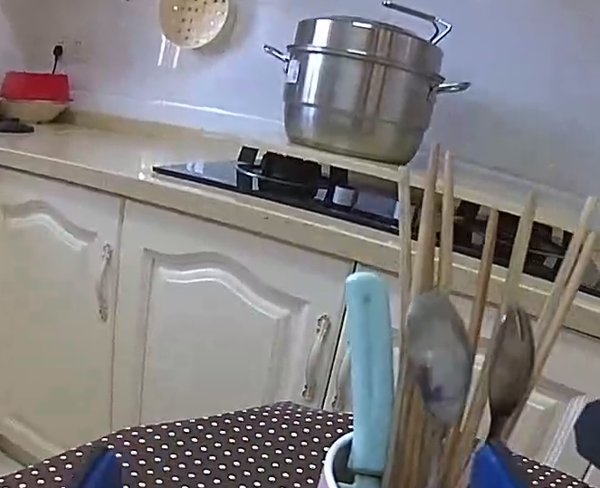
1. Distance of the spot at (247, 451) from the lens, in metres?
0.374 m, roughly.
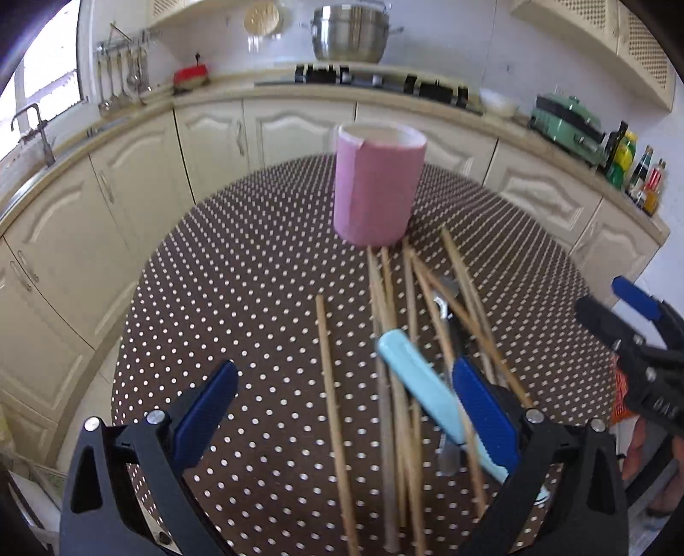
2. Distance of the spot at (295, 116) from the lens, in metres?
0.695 m, roughly.
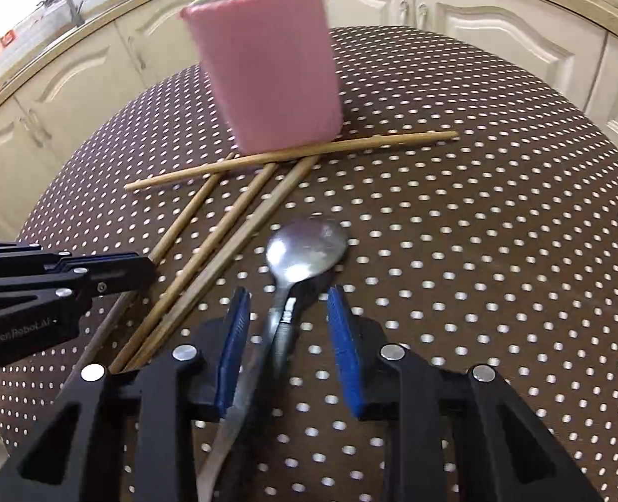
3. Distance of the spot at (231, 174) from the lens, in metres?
0.196 m, roughly.
